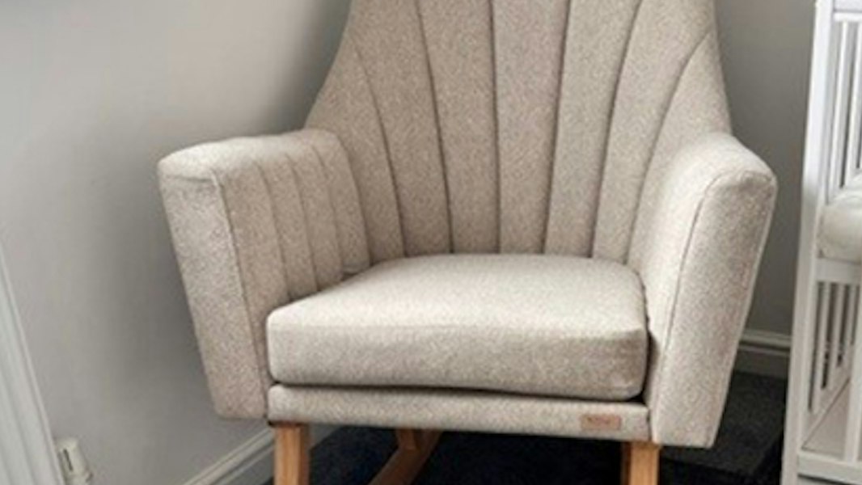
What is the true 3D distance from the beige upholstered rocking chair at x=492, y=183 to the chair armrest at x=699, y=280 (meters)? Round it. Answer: 0.6 m
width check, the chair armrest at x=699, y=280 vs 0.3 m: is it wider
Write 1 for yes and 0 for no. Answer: 0
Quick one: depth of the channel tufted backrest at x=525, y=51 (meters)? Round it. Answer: 2.4 m
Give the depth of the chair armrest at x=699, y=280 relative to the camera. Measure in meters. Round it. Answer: 2.0 m
